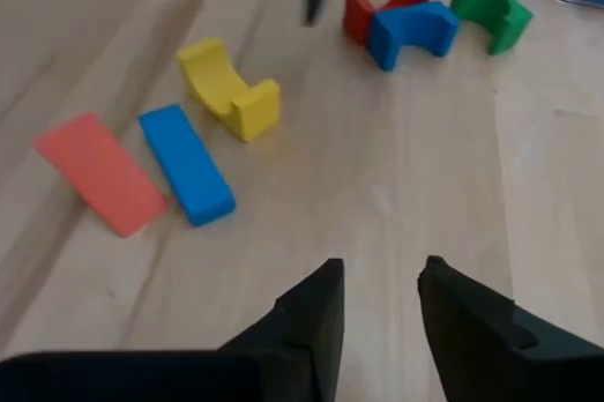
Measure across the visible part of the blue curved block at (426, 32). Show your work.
Physical span ≈ 6.7 cm
Opposite edges: (368, 43), (458, 27)
Span in pixels = √((458 − 368)² + (43 − 27)²) = 91 px
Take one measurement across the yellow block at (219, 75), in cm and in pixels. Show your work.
Physical span ≈ 6.8 cm
Opposite edges: (188, 46), (273, 125)
Span in pixels = √((273 − 188)² + (125 − 46)²) = 116 px
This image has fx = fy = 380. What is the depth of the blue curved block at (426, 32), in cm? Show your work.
Distance = focal length × physical span ÷ span in pixels = 380 × 6.7 ÷ 91 = 28.0 cm
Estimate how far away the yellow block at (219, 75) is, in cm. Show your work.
Distance = focal length × physical span ÷ span in pixels = 380 × 6.8 ÷ 116 = 22.3 cm
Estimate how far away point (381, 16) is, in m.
0.264
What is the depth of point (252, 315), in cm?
18.0
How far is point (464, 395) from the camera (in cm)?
7.5
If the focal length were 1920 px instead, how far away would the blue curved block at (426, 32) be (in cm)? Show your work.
Distance = focal length × physical span ÷ span in pixels = 1920 × 6.7 ÷ 91 = 141.4 cm
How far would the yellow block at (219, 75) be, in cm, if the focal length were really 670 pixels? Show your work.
Distance = focal length × physical span ÷ span in pixels = 670 × 6.8 ÷ 116 = 39.3 cm
